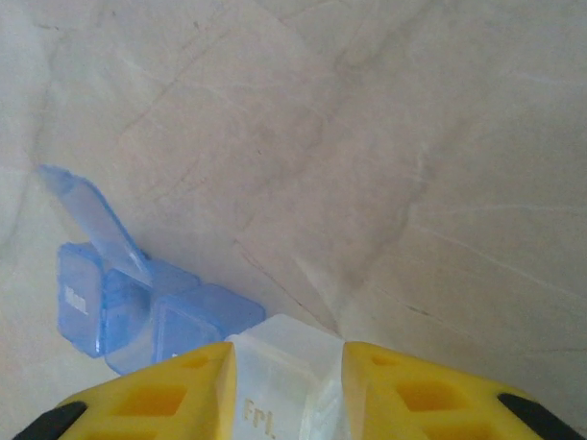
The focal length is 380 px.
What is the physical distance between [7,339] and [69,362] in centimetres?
7.6

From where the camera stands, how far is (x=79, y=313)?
0.14m

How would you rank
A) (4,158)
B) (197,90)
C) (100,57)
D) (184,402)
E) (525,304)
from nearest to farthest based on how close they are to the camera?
(184,402) → (525,304) → (197,90) → (100,57) → (4,158)

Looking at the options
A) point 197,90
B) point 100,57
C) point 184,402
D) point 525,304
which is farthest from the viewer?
point 100,57

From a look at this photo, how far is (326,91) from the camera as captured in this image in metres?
0.10

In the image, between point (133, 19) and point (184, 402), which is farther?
point (133, 19)

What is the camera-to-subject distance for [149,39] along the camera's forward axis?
5.31 inches

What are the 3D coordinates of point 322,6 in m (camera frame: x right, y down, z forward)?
(0.008, -0.056, 0.099)

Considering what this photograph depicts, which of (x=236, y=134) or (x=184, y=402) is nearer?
(x=184, y=402)

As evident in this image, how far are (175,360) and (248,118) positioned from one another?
0.07 m

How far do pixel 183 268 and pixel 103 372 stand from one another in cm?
8.4

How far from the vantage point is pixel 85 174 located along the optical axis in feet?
0.54

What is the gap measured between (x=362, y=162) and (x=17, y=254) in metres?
0.21

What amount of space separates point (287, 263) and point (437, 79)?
0.209 feet

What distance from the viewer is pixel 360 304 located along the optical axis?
0.10 metres

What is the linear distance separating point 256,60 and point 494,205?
76 mm

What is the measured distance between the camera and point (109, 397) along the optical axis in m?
0.06

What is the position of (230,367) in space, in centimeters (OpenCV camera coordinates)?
(-1.4, 3.3, 8.4)

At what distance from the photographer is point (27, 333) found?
0.715 ft

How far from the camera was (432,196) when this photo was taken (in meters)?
0.09

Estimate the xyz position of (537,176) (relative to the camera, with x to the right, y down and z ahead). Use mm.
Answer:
(51, -9, 79)

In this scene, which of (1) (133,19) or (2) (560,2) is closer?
(2) (560,2)

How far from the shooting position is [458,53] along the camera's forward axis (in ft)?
0.28
